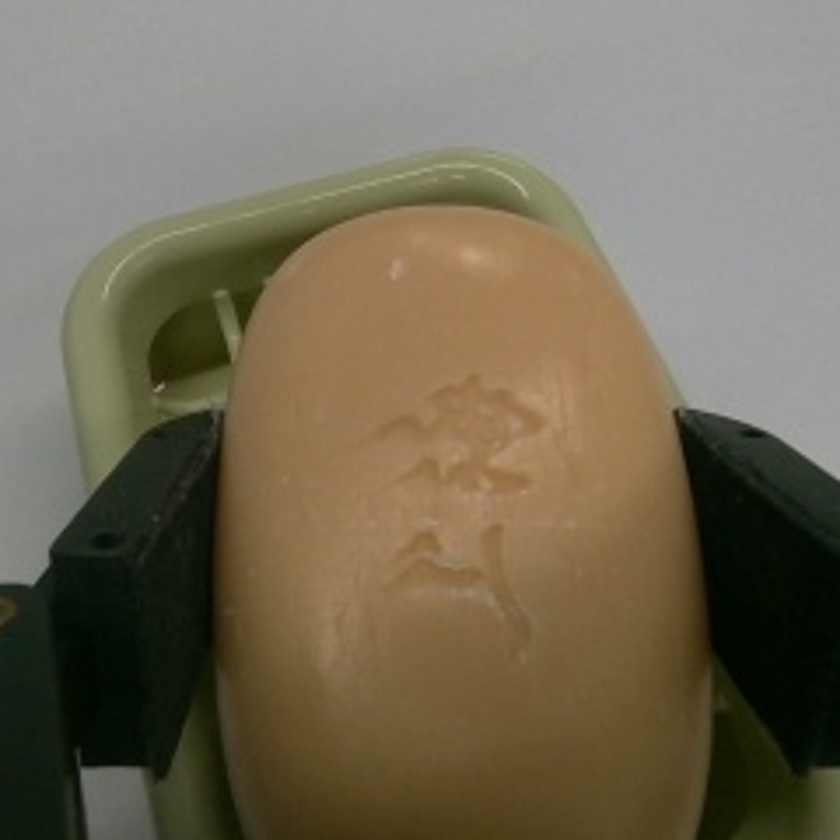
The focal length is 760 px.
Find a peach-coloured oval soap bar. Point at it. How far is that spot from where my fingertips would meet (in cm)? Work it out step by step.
Where the fingertips would meet: at (432, 470), depth ~ 11.4 cm
Peach-coloured oval soap bar: at (463, 624), depth ~ 7.2 cm
Ahead = object depth - fingertip depth = 7.2 - 11.4 = -4.2 cm
Right of the fingertips ~ 0.0 cm
Down from the fingertips ~ 1.2 cm
Distance = sqrt(ahead**2 + right**2 + down**2) = sqrt((-4.2)**2 + 0.0**2 + 1.2**2) = 4.4 cm
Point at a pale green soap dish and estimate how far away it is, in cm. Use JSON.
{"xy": [169, 288], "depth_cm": 12.2}
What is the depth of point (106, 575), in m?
0.066
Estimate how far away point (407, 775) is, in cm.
7.0
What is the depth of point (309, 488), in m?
0.079
